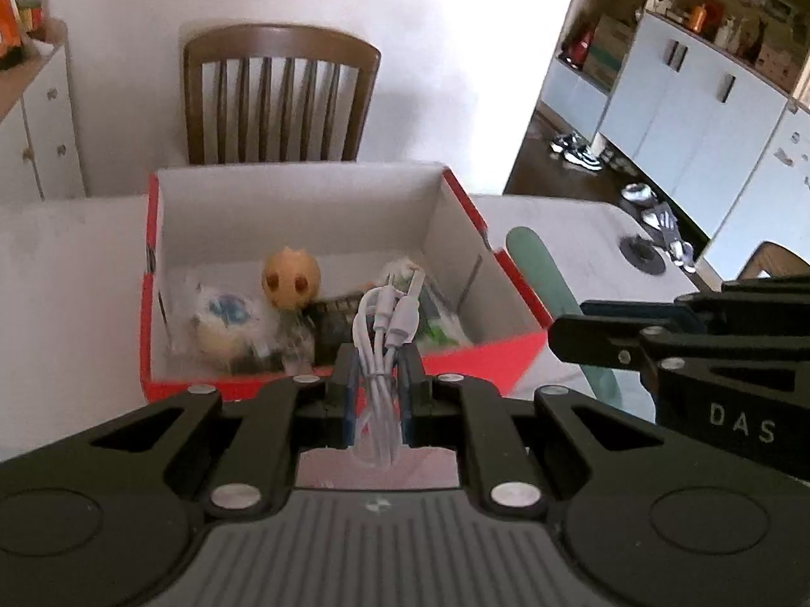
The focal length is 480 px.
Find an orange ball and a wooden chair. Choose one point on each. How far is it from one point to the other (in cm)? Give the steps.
Orange ball: at (290, 278), depth ≈ 35.4 cm
Wooden chair: at (280, 97), depth ≈ 111.1 cm
Gap across the image ≈ 41.7 cm
Depth gap = 111.1 − 35.4 = 75.7 cm
Distance = √(gap across the image² + depth gap²) = √(41.7² + 75.7²) = 86.4 cm
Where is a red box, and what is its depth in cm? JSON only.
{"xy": [499, 349], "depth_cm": 30.5}
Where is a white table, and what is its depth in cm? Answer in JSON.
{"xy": [30, 264], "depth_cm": 39.6}
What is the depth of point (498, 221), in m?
0.60
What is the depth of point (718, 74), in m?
1.71
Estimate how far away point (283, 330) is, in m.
0.37
